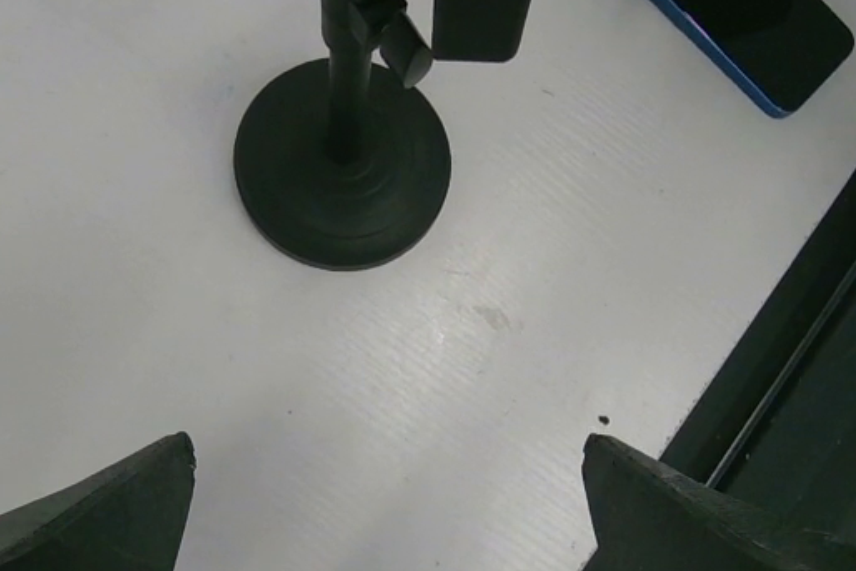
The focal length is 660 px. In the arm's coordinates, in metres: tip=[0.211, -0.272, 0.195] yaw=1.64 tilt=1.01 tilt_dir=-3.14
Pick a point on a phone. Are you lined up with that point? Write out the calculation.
Phone: pixel (755, 19)
Spot straight below the gripper: (356, 454)
Gap right in the picture ≈ 0.226 m
Gap up in the picture ≈ 0.247 m
Picture right, in the arm's axes = (cos(yaw), sin(yaw)) = (cos(1.64), sin(1.64)) = (-0.069, 0.998)
Picture up, in the arm's axes = (-sin(yaw), cos(yaw)) = (-0.998, -0.069)
Move = gap right * picture right + gap up * picture up = 0.226 * (-0.069, 0.998) + 0.247 * (-0.998, -0.069) = (-0.262, 0.209) m
Target = tip + move = (0.211, -0.272) + (-0.262, 0.209) = (-0.051, -0.063) m
Distance to move = sqrt((-0.262)^2 + 0.209^2) = 0.335 m
Lined up (within 0.02 m)? 0.335 >= 0.02, so no
